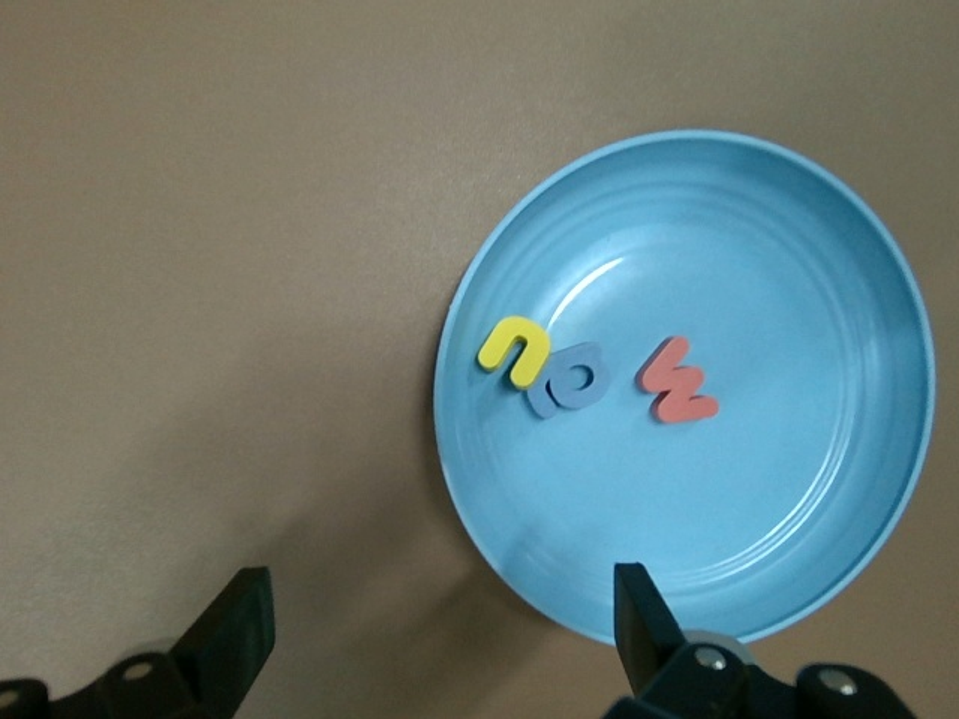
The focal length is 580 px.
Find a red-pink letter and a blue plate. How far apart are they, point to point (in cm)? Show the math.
Red-pink letter: at (678, 384), depth ≈ 22.9 cm
Blue plate: at (839, 495), depth ≈ 23.9 cm
Difference across the image ≈ 8.5 cm
Depth difference = 23.9 - 22.9 = 1.0 cm
Total distance = √(difference across the image² + depth difference²) = √(8.5² + 1.0²) = 8.6 cm
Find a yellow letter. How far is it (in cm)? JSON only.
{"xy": [523, 330], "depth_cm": 21.6}
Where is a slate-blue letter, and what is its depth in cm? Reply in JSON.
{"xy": [570, 381], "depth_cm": 22.8}
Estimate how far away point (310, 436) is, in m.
0.225
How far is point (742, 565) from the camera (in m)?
0.239
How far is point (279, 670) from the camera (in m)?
0.229
